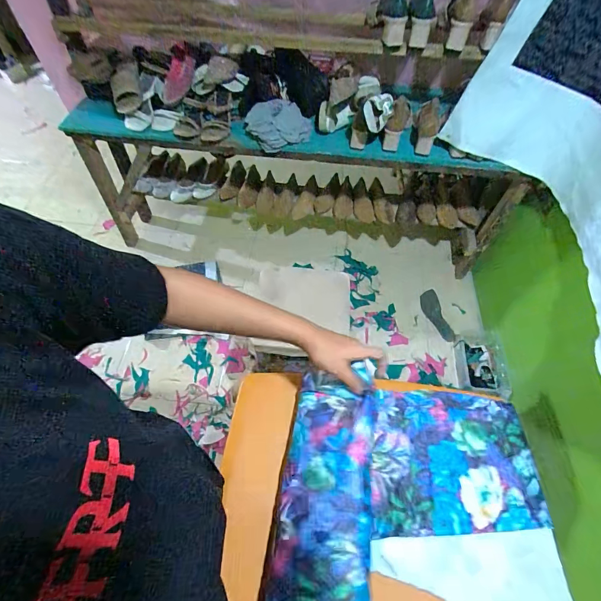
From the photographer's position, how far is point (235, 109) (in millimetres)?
1143

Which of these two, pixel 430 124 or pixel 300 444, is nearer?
pixel 300 444

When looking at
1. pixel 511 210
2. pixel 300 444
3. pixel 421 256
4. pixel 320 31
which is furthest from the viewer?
pixel 421 256

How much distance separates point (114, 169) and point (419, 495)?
1.463 meters

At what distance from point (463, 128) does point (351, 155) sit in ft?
1.131

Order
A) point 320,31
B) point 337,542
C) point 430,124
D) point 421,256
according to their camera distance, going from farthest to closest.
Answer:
point 421,256 → point 430,124 → point 320,31 → point 337,542

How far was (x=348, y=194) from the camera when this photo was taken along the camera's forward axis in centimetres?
154.1

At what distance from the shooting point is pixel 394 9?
34.80 inches

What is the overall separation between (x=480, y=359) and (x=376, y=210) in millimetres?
752

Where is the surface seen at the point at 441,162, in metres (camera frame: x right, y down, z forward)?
(0.436, -0.425, 1.086)

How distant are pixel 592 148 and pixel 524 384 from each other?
29.49 inches

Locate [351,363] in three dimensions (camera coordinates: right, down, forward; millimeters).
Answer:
(70, 87, 484)

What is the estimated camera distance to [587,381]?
1.053 m

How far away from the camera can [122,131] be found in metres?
1.112

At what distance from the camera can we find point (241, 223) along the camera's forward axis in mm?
1796

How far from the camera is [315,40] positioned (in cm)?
97.7

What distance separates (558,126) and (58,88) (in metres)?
1.429

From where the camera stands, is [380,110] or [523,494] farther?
[380,110]

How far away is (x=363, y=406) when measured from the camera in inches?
18.03

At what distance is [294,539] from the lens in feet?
1.354

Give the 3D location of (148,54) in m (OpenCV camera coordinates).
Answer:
(-0.455, -0.738, 1.055)

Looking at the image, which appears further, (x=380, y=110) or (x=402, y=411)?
(x=380, y=110)

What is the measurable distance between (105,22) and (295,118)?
1.982 ft
